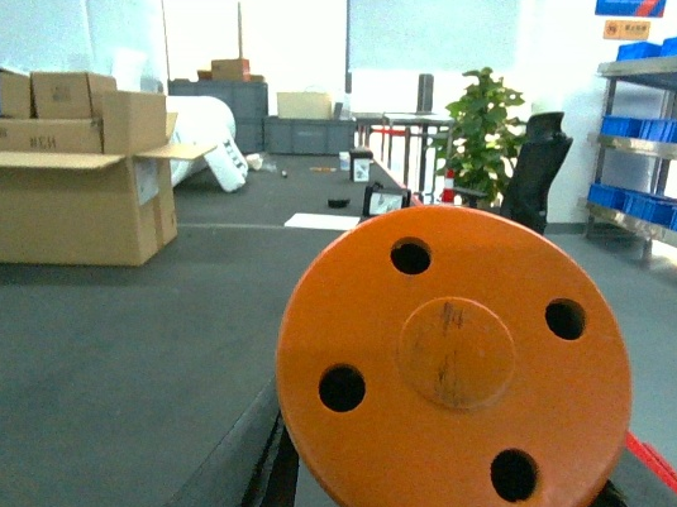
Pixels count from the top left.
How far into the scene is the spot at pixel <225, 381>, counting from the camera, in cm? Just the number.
72.5
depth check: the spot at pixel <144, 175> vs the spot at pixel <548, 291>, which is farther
spot at pixel <144, 175>
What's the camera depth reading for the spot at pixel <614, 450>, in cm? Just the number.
6.3
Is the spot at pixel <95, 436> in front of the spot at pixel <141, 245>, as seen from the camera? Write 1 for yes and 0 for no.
1
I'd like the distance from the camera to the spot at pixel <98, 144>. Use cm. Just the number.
110.3
